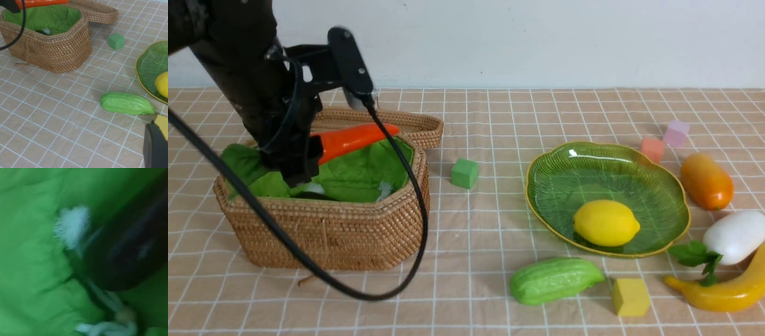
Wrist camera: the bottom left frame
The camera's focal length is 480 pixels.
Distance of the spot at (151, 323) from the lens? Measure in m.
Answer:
0.306 meters
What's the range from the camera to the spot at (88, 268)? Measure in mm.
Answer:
293 millimeters
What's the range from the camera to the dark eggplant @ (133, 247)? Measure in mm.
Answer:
268 millimeters
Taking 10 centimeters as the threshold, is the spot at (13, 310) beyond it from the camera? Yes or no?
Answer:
yes
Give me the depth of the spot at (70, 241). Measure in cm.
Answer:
30.2 centimeters
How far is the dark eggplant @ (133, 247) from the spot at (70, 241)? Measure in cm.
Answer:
4.9 centimeters
